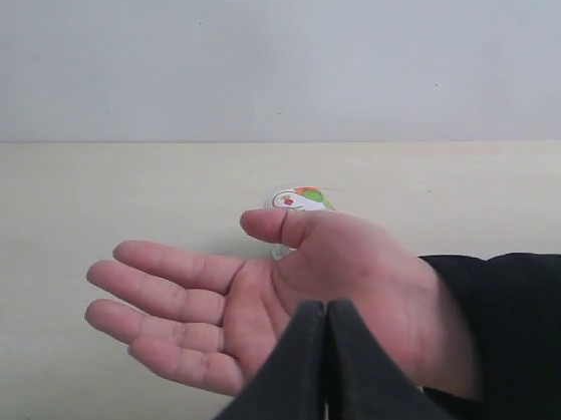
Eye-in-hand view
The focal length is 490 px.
Estimate the sideways and vertical offset of the dark sleeve near (542,339) from the gripper's line of sight.
(A) right: 9.1 centimeters / up: 5.2 centimeters
(B) right: 9.1 centimeters / down: 5.2 centimeters
(C) left: 9.1 centimeters / up: 5.2 centimeters
(D) left: 9.1 centimeters / down: 5.2 centimeters

B

Along the line the hand is pointing, how far ahead of the fingertips does the palm near (250,309) lie?
(A) 6.3 centimeters
(B) 9.6 centimeters

B

Distance the end effector must still advance to draw even with the dark sleeve near (542,339)?
(A) 3.6 centimeters
(B) 7.0 centimeters

B

